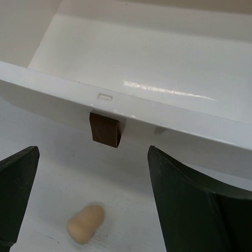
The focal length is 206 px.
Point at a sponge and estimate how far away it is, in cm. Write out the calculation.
Location: (85, 223)
Endpoints: (76, 214), (97, 229)
Apparent size = √((97 − 76)² + (229 − 214)²) = 26 px
True size ≈ 3.5 cm
Distance = focal length × true size ÷ apparent size = 206 × 3.5 ÷ 26 = 27.7 cm
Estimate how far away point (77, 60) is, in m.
0.212
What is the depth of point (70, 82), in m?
0.127
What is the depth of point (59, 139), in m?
0.358
